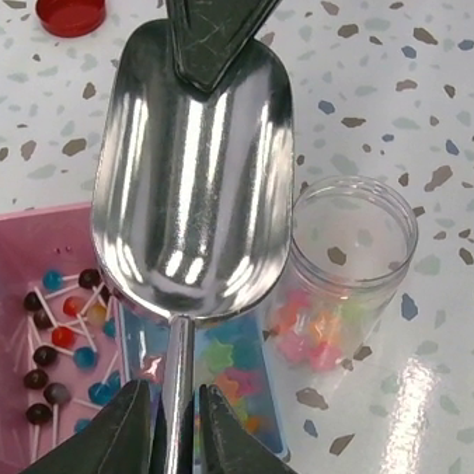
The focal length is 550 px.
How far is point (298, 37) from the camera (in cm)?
48.7
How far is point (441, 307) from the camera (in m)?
0.368
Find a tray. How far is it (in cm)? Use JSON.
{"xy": [28, 229], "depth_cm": 33.2}
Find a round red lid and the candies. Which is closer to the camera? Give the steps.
Round red lid: pixel (70, 6), depth ≈ 51.4 cm
Candies: pixel (62, 340), depth ≈ 35.2 cm
Depths: 35.2 < 51.4
Closer to the camera: candies
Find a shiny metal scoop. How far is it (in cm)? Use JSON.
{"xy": [192, 174], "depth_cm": 18.2}
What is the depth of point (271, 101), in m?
0.188
